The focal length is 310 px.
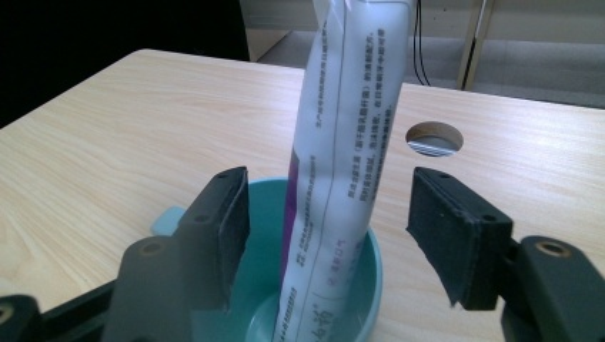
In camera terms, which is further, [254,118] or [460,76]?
[460,76]

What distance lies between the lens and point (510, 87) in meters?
1.413

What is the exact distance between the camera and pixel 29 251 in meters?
0.272

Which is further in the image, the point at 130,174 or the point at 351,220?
the point at 130,174

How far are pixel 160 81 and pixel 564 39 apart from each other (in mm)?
1429

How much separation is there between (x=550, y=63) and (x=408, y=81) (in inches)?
25.88

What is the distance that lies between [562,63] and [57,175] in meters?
1.947

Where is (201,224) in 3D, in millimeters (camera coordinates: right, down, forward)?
(-22, 12, 69)

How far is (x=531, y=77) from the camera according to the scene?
1430 mm

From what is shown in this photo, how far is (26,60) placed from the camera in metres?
0.854

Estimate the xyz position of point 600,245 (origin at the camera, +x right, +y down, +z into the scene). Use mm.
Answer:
(191, 48, 198)

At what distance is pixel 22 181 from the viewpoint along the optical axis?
0.348m

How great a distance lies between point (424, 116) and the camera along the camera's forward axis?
316 mm

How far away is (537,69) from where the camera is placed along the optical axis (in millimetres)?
1465

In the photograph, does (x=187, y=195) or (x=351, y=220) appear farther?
(x=187, y=195)

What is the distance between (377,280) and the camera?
0.102 meters

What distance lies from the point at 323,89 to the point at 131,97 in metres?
0.460
